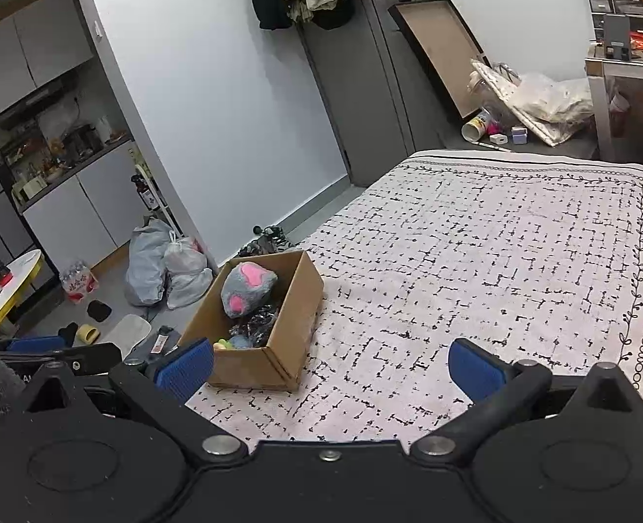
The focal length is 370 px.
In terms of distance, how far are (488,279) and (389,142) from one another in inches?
54.15

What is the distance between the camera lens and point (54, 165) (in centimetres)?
220.5

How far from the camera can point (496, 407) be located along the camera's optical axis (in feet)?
0.223

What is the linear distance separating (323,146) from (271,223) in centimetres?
51.3

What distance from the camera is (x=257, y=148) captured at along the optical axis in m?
1.676

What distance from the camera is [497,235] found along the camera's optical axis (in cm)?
56.7

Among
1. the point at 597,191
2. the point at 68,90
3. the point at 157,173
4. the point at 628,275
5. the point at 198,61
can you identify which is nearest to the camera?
the point at 628,275

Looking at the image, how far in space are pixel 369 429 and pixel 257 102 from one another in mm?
1585

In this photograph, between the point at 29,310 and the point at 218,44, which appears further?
the point at 29,310

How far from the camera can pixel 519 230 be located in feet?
1.823

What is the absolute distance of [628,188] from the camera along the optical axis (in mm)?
499

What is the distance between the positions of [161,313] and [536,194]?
5.324 ft

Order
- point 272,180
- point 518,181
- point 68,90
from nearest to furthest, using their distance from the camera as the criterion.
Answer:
point 518,181 → point 272,180 → point 68,90

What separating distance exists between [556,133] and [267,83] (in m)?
1.316

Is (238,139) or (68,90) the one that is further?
(68,90)

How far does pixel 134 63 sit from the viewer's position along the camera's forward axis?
1194 millimetres

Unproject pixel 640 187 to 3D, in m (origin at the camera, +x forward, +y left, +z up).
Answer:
(0.490, -0.606, 0.137)

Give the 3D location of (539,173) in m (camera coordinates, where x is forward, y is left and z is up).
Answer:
(0.665, -0.462, 0.185)

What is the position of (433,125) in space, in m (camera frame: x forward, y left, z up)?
(1.461, -0.483, 0.588)

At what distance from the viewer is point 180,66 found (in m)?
1.324

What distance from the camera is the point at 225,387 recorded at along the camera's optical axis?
526 mm

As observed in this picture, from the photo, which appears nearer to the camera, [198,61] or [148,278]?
[198,61]

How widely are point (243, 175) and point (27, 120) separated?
83.59 inches
